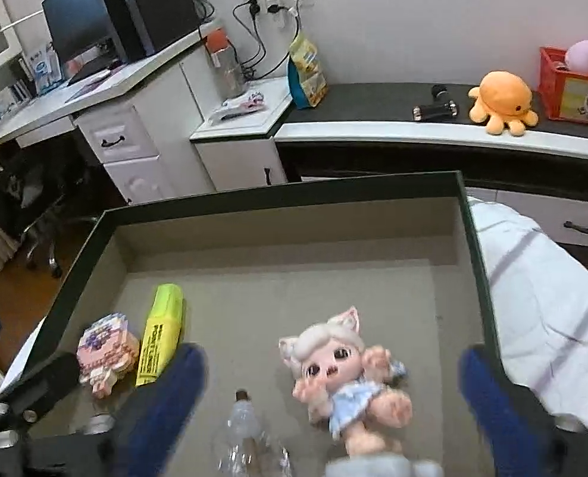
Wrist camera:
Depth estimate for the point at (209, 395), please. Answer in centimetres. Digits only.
20.6
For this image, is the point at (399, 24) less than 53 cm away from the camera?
No
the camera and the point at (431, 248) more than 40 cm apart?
No
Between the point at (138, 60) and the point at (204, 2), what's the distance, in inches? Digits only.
14.2
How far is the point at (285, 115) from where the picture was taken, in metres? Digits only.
1.108
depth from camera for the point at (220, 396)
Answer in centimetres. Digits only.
20.4
